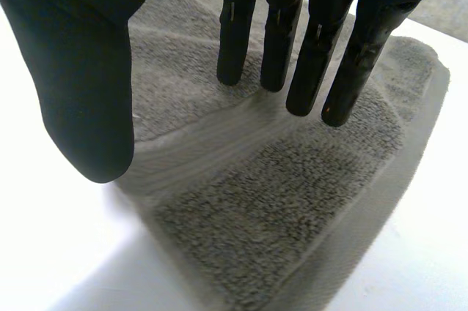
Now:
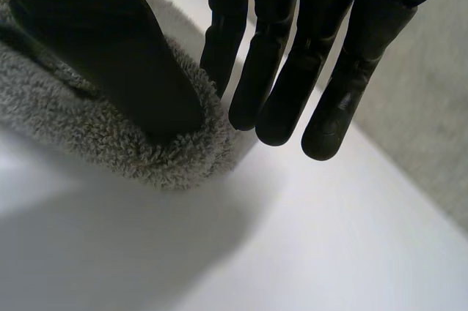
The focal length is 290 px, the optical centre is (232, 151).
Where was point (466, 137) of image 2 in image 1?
out of view
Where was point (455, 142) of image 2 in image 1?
out of view
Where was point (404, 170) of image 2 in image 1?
out of view
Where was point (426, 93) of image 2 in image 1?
out of view
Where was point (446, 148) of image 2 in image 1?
out of view
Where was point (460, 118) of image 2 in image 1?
out of view
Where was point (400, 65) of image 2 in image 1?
out of view
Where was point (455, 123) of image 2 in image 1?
out of view
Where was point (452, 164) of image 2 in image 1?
out of view
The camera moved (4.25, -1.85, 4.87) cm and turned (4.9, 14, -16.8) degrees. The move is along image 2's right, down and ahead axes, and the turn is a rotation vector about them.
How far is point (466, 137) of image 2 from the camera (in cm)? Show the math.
Match in image 1: out of view, so can't triangulate
Estimated depth ~ 52.3 cm
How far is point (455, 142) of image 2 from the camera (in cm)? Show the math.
Match in image 1: out of view, so can't triangulate
Estimated depth ~ 53.4 cm
